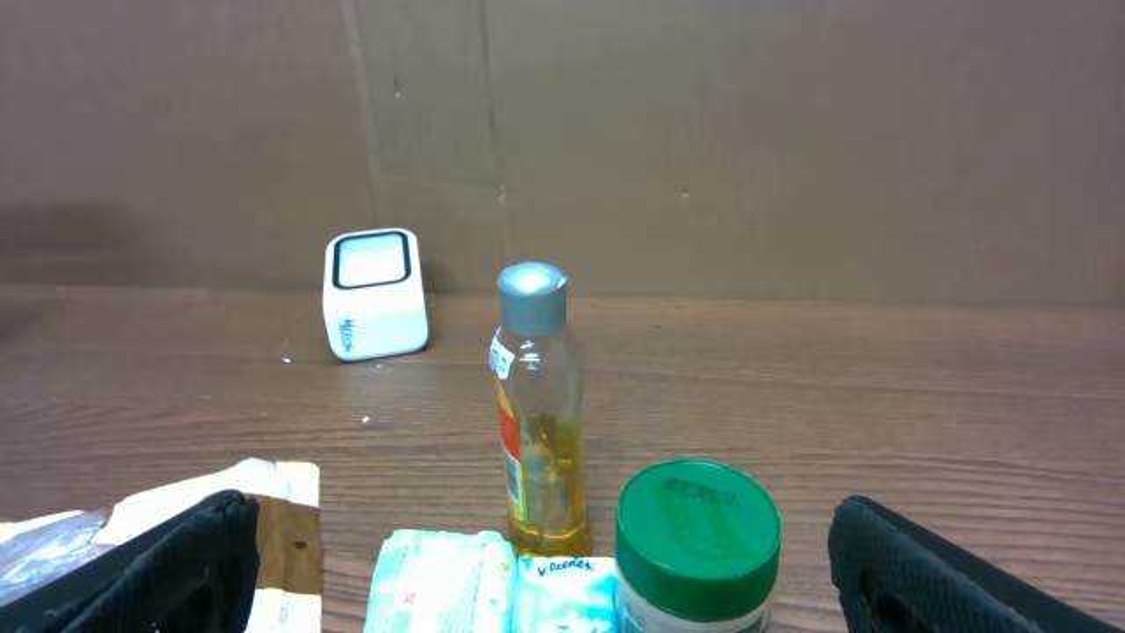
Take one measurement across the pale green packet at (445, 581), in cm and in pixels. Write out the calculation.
Actual size ≈ 6.9 cm
Opposite edges: (373, 581), (514, 581)
Apparent size = 514 - 373 = 141 px
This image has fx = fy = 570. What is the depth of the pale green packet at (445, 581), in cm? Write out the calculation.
Depth = focal length * actual size / apparent size = 570 * 6.9 / 141 = 27.9 cm
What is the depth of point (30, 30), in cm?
63.3
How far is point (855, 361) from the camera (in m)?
0.482
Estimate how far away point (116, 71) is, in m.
0.633
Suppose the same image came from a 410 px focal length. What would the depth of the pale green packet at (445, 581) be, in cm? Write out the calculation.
Depth = focal length * actual size / apparent size = 410 * 6.9 / 141 = 20.1 cm
